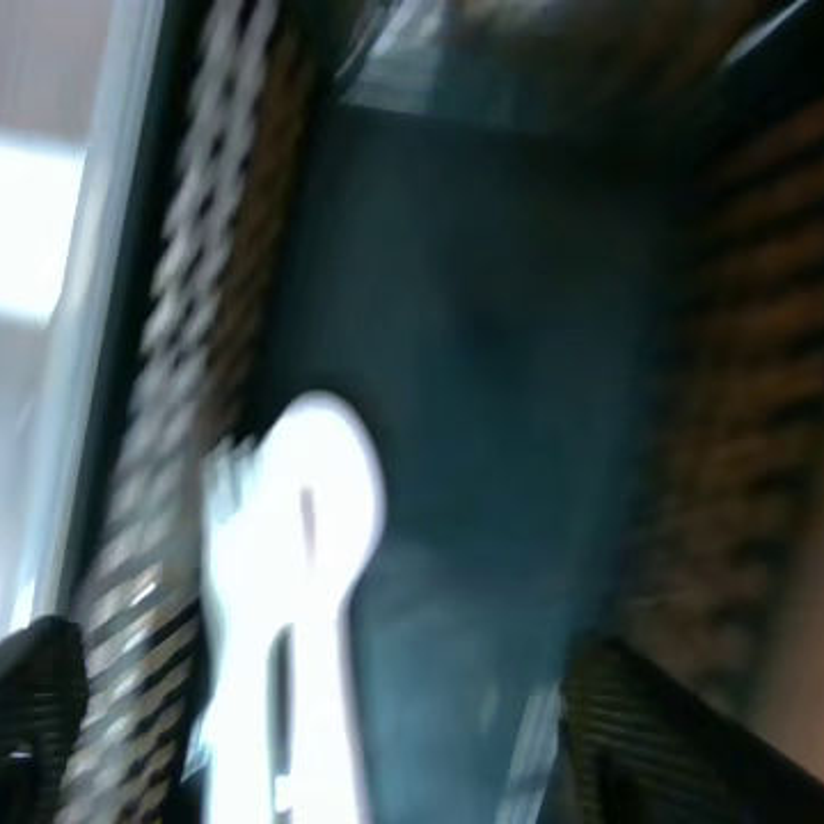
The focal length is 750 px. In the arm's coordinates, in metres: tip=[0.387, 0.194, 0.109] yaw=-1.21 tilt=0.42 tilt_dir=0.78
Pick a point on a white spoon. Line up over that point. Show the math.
White spoon: at (319, 458)
Spot straight below the gripper: (397, 511)
Gap right in the picture ≈ -0.023 m
Gap up in the picture ≈ 0.014 m
Picture right, in the arm's axes = (cos(yaw), sin(yaw)) = (cos(-1.21), sin(-1.21)) = (0.353, -0.936)
Picture up, in the arm's axes = (-sin(yaw), cos(yaw)) = (0.936, 0.353)
Move = gap right × picture right + gap up × picture up = -0.023 × (0.353, -0.936) + 0.014 × (0.936, 0.353) = (0.005, 0.026) m
Goal = tip + move = (0.387, 0.194) + (0.005, 0.026) = (0.392, 0.220) m
Distance to move = √(0.005² + 0.026²) = 0.026 m
Lined up to begin with (within 0.02 m)? 0.026 ≥ 0.02, so no
